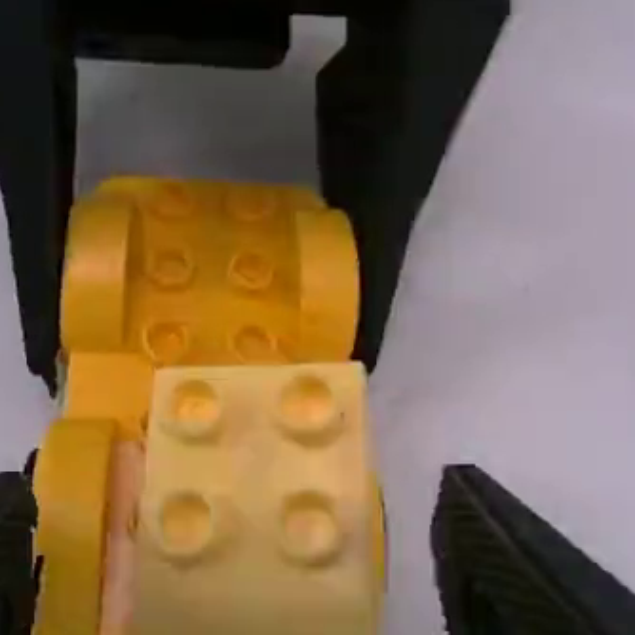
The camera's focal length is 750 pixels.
What is the fingertip distance to the block @ 255,533, in meters? Tell me briefly. About 0.011 m.
